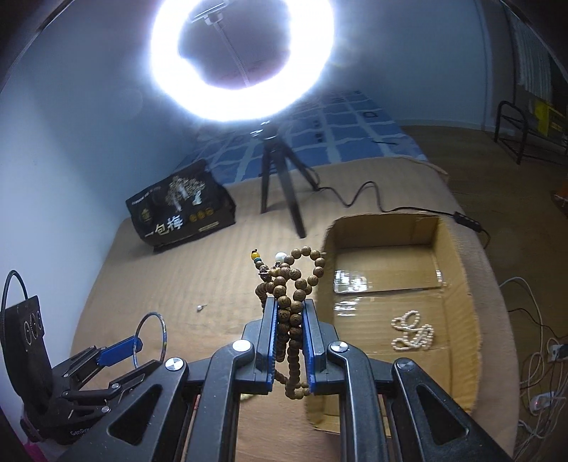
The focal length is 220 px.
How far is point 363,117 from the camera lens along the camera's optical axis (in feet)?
2.43

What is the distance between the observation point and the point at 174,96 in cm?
25.0

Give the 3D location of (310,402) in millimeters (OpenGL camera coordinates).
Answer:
(23, -145, -166)

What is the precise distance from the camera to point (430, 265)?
266mm

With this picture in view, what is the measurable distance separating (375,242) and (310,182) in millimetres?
203

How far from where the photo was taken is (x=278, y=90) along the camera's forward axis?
0.781 ft

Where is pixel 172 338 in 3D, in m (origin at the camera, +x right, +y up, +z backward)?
(-0.194, -0.157, -0.313)

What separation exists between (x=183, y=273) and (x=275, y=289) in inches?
13.84

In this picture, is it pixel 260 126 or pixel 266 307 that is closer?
pixel 266 307

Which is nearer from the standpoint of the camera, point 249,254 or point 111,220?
point 249,254

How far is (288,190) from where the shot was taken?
1.178 feet

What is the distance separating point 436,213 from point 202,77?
461 mm

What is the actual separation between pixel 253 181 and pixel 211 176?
0.17m

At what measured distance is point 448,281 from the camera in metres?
0.23

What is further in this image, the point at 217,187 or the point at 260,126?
the point at 217,187

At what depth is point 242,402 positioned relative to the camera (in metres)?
0.23

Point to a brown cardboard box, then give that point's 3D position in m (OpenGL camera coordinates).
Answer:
(457, 284), at (0.207, -0.045, -0.200)

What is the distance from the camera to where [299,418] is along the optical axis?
0.20 m
